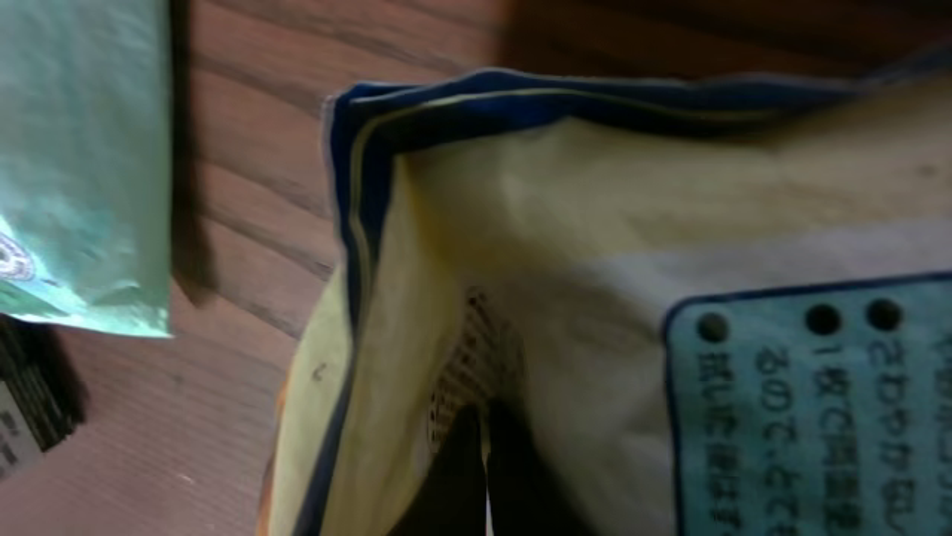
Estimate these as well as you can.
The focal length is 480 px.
Q1. Depth of the bag seen at column 84, row 99 from the viewer?
1: 0.076 m 2: 0.036 m
A1. 1

Q2. How should I move — left/right, up/down — so the gripper aims at the bag seen at column 84, row 99?
1: 0.062 m right and 0.064 m up 2: 0.062 m left and 0.064 m up 3: 0.062 m left and 0.064 m down 4: 0.062 m right and 0.064 m down
A2. 2

